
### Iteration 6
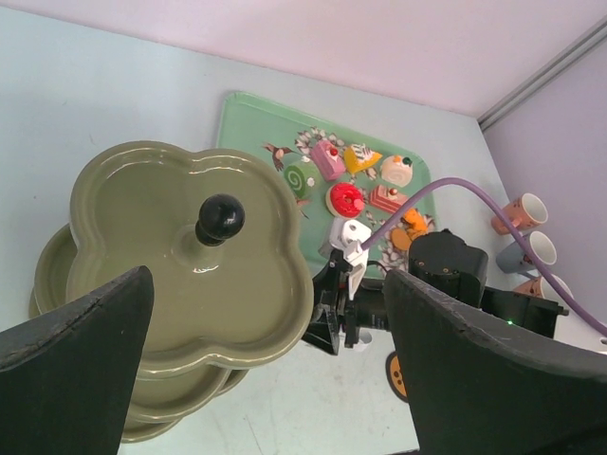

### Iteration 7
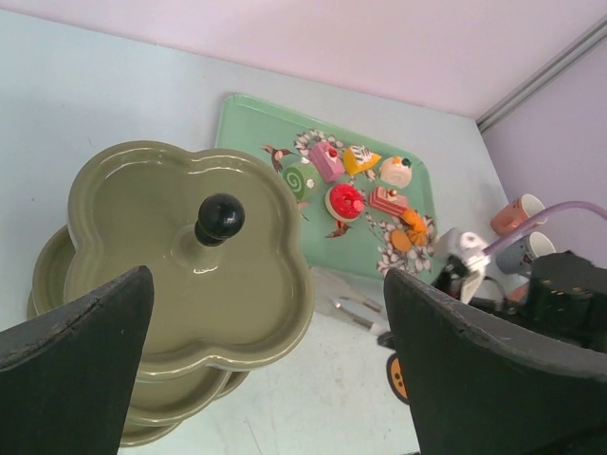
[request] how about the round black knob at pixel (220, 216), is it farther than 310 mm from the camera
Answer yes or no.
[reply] No
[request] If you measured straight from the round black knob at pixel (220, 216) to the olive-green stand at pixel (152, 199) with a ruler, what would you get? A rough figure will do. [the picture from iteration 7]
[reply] About 87 mm
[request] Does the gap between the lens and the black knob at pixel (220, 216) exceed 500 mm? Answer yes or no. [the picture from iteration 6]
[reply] No
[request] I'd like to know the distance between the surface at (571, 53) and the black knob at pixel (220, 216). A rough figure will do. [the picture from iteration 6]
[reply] About 979 mm
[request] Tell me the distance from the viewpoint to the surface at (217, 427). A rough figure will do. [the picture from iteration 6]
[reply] About 496 mm
